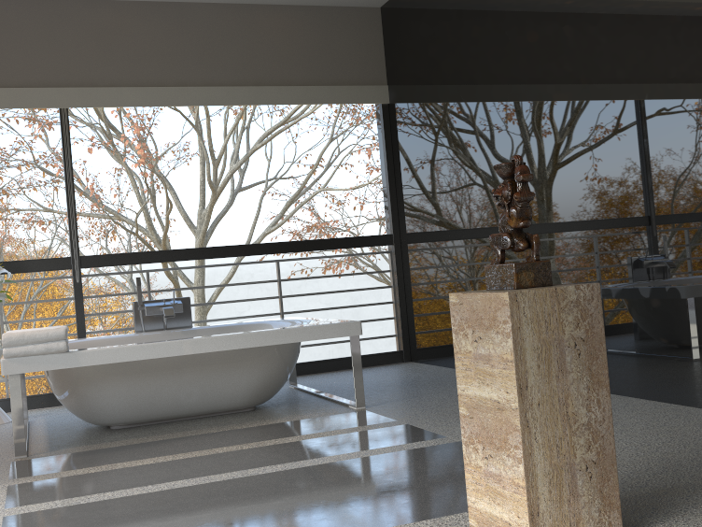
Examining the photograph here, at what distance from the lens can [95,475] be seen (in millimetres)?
3577

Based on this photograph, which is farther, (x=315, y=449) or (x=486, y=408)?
(x=315, y=449)

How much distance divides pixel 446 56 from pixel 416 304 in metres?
1.99

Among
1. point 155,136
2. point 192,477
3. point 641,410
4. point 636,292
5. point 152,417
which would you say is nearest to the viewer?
point 192,477

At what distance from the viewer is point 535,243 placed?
92.3 inches

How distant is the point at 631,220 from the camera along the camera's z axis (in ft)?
14.2

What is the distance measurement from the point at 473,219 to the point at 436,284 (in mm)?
794

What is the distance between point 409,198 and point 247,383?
2531 millimetres

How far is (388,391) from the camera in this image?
211 inches

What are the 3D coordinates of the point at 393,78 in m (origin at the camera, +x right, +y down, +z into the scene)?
(0.35, -1.53, 6.87)

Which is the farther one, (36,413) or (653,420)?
(36,413)

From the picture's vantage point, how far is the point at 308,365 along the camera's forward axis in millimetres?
6670

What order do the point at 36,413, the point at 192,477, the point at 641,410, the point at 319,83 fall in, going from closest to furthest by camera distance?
the point at 192,477
the point at 641,410
the point at 36,413
the point at 319,83

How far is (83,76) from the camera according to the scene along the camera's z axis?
20.0ft

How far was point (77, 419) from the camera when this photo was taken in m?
5.27

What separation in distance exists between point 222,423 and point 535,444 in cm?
278

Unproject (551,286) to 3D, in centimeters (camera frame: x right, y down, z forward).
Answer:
(56, 6, 233)

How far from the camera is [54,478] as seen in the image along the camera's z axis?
3.57 m

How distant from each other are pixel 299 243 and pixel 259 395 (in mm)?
1983

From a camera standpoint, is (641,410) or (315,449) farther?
(641,410)

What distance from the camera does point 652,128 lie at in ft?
13.6

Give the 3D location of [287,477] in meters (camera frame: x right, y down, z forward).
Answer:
(-0.25, 0.84, 3.27)

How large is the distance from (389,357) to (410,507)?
421 centimetres
